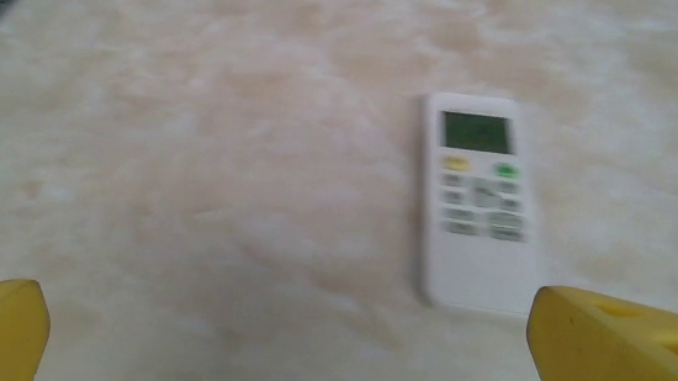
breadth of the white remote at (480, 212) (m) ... 0.055
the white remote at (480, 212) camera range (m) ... 0.249
